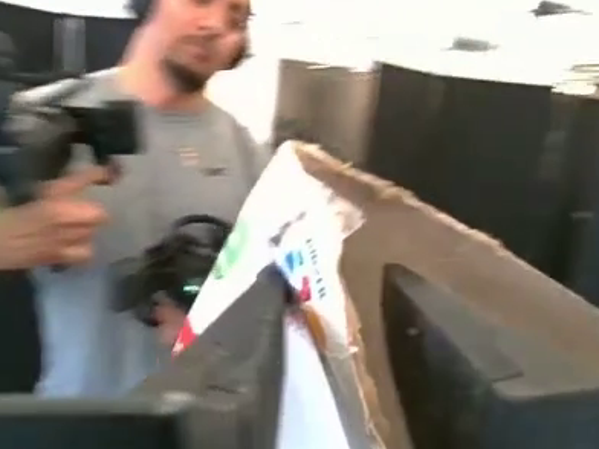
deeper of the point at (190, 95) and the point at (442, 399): The point at (190, 95).
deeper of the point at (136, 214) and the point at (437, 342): The point at (136, 214).
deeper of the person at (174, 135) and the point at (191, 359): The person at (174, 135).
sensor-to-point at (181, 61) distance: 71.0 cm.
